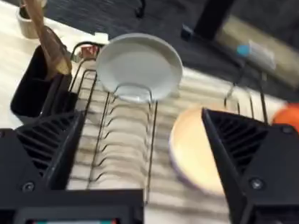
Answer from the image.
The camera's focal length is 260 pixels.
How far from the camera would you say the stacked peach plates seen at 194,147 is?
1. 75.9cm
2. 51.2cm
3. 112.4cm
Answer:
2. 51.2cm
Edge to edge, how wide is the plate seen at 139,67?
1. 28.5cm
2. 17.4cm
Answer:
2. 17.4cm
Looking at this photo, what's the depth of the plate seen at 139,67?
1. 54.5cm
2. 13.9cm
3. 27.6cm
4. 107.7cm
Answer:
1. 54.5cm
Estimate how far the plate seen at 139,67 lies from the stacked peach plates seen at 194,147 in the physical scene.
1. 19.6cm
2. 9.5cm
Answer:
1. 19.6cm
